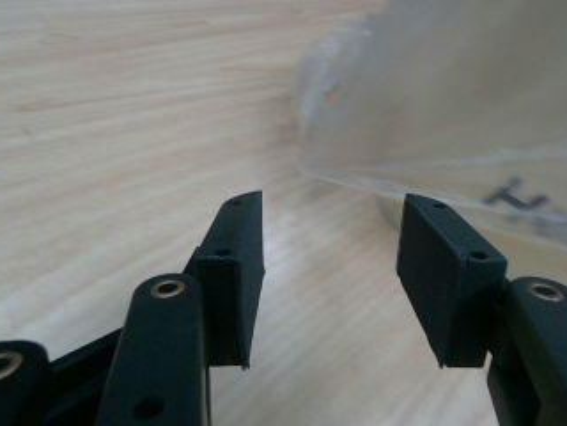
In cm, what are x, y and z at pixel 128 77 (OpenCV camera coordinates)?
(-9.0, -7.9, 22.6)

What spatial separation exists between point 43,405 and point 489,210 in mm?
157

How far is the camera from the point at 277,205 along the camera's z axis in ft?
0.62

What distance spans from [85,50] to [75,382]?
0.23 metres

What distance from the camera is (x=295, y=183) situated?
0.20m

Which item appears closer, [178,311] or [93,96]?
[178,311]

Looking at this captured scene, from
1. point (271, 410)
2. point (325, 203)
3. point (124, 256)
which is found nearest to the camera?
point (271, 410)

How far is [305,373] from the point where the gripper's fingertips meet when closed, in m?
0.06

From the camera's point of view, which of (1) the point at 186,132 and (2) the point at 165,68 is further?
(2) the point at 165,68

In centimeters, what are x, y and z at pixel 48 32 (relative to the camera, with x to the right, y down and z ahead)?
(-14.1, -10.8, 23.5)

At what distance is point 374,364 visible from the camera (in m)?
0.15

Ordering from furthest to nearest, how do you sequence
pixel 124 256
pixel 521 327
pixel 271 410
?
1. pixel 124 256
2. pixel 271 410
3. pixel 521 327

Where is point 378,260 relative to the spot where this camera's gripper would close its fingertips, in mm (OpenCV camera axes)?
(32, 15, 70)

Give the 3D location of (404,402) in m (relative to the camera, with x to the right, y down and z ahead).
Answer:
(0.046, 0.071, 0.143)

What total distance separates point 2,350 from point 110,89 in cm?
18.8

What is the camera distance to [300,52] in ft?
0.96

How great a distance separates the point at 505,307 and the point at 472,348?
0.01m

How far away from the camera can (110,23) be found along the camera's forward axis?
25.8 cm

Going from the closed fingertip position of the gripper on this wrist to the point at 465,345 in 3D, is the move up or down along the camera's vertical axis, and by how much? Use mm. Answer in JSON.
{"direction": "down", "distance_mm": 20}

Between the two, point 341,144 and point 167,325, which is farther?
point 341,144

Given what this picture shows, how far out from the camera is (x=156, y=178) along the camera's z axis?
183 millimetres

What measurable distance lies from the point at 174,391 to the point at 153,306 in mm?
21

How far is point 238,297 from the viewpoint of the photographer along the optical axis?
7.8cm

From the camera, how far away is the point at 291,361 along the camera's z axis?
0.14 meters

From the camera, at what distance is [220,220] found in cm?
9.3

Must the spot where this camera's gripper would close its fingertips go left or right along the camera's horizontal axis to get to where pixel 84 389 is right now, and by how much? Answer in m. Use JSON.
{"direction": "left", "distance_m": 0.047}

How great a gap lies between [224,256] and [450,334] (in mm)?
49
